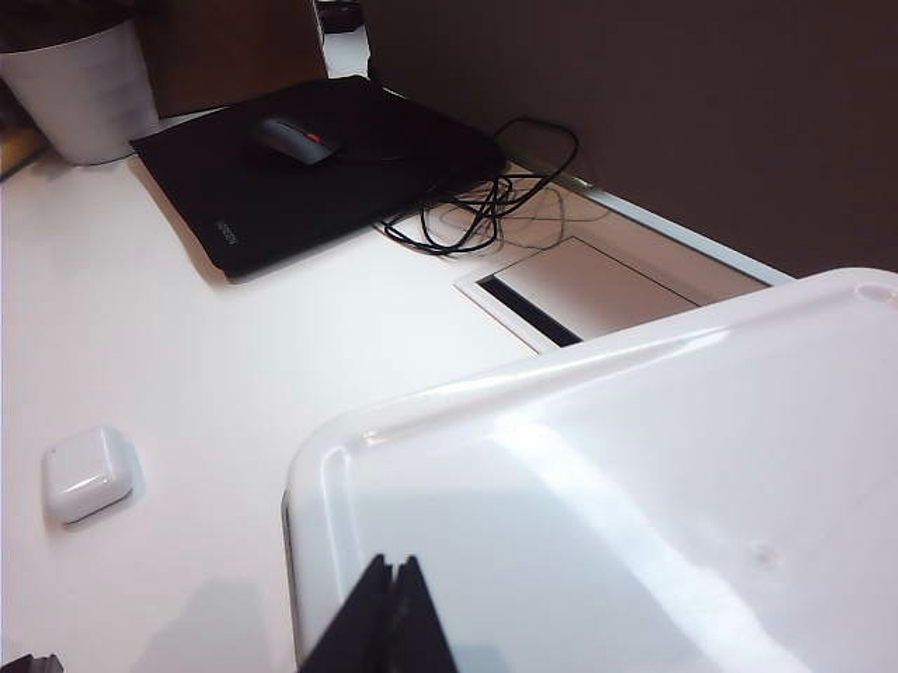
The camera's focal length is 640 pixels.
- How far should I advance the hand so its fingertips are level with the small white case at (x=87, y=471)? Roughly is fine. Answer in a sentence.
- Along the tool axis, the small white case sits beyond the tool tip by 0.19 m.
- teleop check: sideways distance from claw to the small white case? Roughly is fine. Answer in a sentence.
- To line the gripper up with the small white case, it needs to move 0.19 m left.
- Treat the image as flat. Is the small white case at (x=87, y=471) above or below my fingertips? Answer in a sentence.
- The small white case at (x=87, y=471) appears above the fingertips in the image.
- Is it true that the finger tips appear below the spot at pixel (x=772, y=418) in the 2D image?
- Yes.
